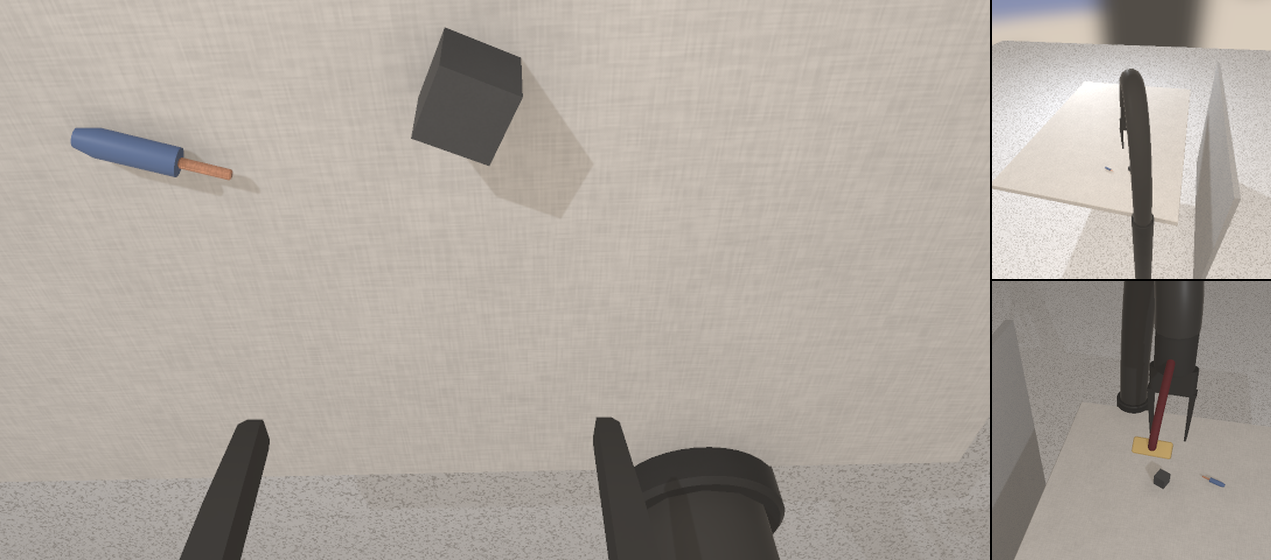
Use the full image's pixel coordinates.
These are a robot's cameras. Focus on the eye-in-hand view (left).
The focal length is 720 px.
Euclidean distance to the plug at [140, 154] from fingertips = 16.8 cm.
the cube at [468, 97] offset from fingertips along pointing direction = 11.0 cm.
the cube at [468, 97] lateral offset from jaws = 0.6 cm to the right.
